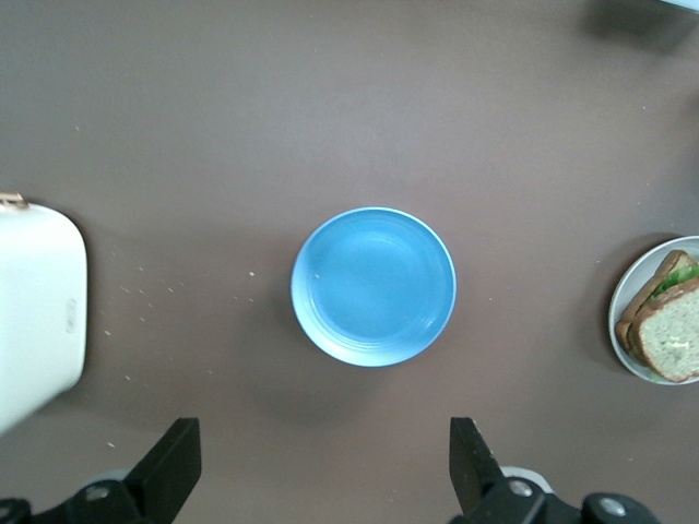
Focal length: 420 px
Can you measure point column 525, row 409 to point column 561, row 353?
(A) 3.7 inches
(B) 5.3 inches
Answer: (A) 3.7 inches
From the camera, how far is point column 48, row 115?
(A) 3.1 inches
(B) 10.3 inches
(C) 5.6 inches
(D) 18.8 inches
Answer: (D) 18.8 inches
Which is nearer to the camera, would you say: point column 439, row 450 or point column 180, row 460?
(A) point column 439, row 450
(B) point column 180, row 460
Answer: (B) point column 180, row 460
How far does the camera sit from point column 450, row 90?
(A) 19.4 inches
(B) 76.3 inches
(C) 151.2 inches
(D) 38.5 inches
Answer: (A) 19.4 inches
How far are point column 180, row 460 and point column 240, row 149 from each other?
(A) 2.2 inches
(B) 4.3 inches
(C) 16.6 inches
(D) 8.5 inches
Answer: (C) 16.6 inches
